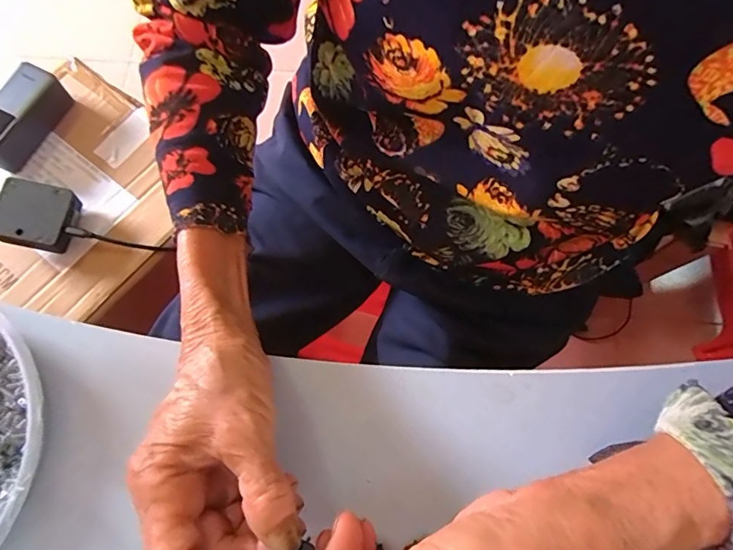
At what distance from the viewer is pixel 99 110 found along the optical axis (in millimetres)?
615

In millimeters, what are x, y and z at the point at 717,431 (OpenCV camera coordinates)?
(150, 67, 201)

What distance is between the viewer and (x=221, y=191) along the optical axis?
28.1cm

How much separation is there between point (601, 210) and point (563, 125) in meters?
0.07

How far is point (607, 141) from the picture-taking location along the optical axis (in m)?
0.24

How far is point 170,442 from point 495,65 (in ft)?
0.78

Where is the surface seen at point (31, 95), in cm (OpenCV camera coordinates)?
(-41.6, -22.3, 54.6)

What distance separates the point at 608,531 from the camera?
16.9 centimetres

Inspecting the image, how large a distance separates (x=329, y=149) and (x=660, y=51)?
0.26m

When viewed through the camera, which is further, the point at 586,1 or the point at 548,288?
the point at 548,288

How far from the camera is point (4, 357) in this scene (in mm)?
248

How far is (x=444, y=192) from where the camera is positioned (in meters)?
0.35

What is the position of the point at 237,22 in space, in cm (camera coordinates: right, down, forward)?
(-8.3, -16.2, 29.0)

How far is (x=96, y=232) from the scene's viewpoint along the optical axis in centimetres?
55.1

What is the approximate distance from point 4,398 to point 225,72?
9.42 inches

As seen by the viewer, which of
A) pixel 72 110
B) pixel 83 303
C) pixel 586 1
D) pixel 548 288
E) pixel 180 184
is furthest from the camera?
pixel 72 110

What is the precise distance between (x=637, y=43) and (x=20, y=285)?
0.64 metres

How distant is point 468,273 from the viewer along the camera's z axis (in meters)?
0.41

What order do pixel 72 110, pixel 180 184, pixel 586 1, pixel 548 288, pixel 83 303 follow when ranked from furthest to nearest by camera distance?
pixel 72 110
pixel 83 303
pixel 548 288
pixel 180 184
pixel 586 1

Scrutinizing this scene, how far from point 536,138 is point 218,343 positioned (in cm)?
20.1

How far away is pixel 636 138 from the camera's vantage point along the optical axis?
240 mm

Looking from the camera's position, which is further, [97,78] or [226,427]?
[97,78]

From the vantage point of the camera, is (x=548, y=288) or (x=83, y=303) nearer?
(x=548, y=288)
